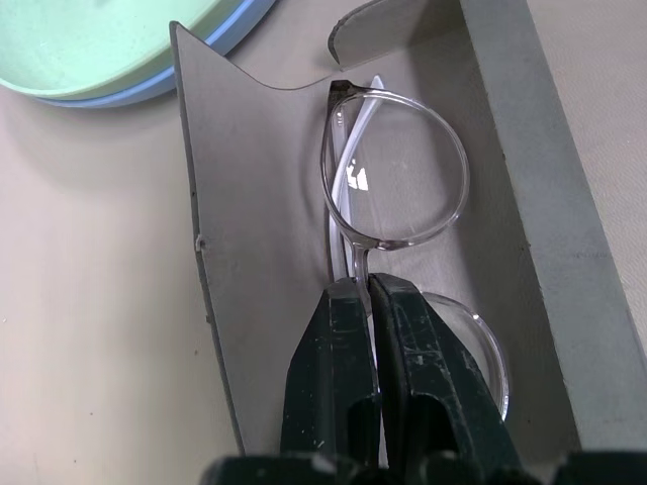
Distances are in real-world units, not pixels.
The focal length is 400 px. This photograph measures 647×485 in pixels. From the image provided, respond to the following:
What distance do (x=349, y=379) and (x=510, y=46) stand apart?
3.82 inches

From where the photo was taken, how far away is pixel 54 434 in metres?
0.17

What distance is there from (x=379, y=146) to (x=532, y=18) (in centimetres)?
5.5

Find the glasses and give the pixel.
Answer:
(399, 197)

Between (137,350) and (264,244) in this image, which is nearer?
(264,244)

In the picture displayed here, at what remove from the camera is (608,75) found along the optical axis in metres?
0.11

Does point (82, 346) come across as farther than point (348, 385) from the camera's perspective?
Yes

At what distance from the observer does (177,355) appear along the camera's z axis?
0.515 ft

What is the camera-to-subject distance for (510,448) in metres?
0.06

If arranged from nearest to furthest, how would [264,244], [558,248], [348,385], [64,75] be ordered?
[348,385] < [558,248] < [264,244] < [64,75]

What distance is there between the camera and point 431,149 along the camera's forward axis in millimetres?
135

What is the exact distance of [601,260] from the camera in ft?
0.31

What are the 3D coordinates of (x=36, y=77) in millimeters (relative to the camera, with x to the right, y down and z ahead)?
(-138, -81, 190)

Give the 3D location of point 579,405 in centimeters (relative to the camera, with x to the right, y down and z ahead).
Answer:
(5.6, 3.5, 8.6)

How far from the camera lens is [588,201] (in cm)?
9.8

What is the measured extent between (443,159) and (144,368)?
14.0 cm

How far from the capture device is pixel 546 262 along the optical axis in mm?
92

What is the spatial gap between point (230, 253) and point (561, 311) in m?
0.08
